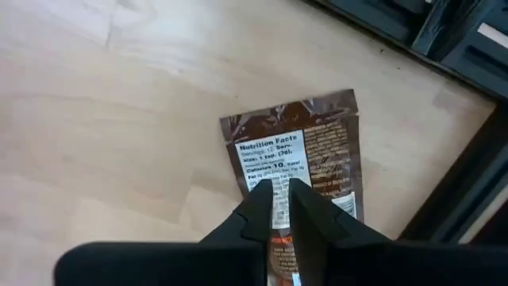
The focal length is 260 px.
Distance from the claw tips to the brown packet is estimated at 0.05 m.
